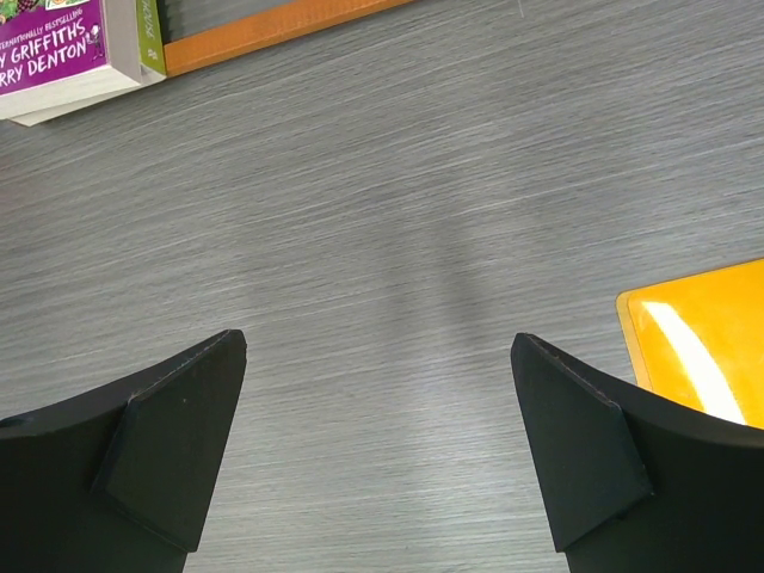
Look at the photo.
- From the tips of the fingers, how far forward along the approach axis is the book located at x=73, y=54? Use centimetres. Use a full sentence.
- Along where the gripper points, the separation between its tips and the book located at x=73, y=54 is 20.8 cm.
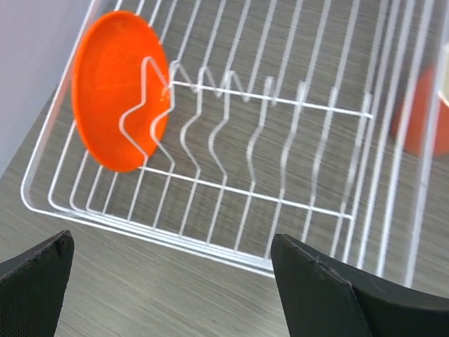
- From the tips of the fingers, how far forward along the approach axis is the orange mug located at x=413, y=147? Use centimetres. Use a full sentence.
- Along where the gripper points, the separation between its tips and the orange mug located at x=413, y=147 is 17.1 cm.
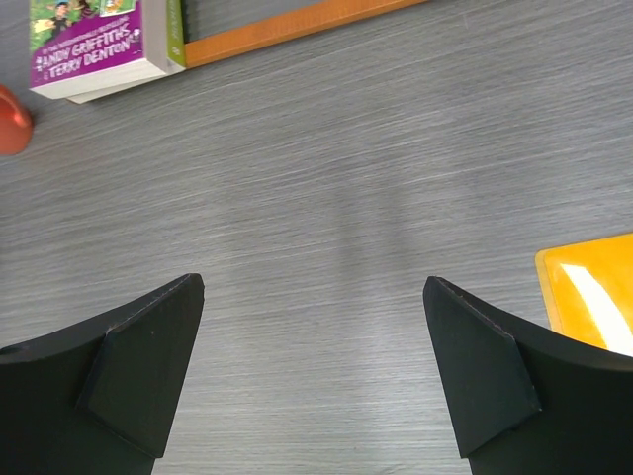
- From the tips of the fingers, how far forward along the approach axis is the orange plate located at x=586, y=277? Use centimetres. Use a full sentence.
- Along where the gripper points, the separation between its tips and the orange plate located at x=586, y=277 is 7.0 cm.
